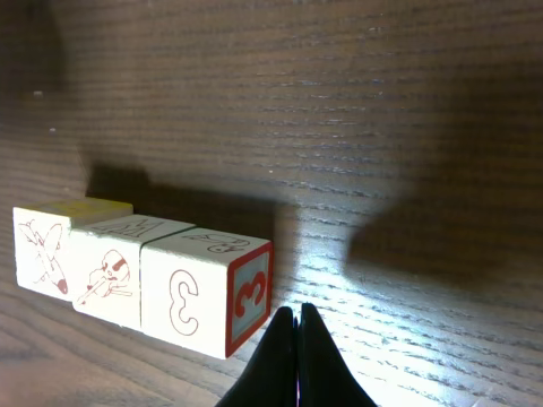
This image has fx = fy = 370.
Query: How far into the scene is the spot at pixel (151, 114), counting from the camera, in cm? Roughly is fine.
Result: The depth is 14 cm.
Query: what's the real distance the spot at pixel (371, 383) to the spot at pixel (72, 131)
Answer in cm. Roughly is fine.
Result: It's about 15 cm.
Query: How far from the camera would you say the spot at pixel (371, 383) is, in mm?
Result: Estimated at 116 mm.
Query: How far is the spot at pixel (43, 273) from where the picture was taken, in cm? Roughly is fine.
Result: 13 cm or so.
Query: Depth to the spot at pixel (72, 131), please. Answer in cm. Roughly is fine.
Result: Somewhere near 16 cm.
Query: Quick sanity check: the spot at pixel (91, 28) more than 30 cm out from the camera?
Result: No.
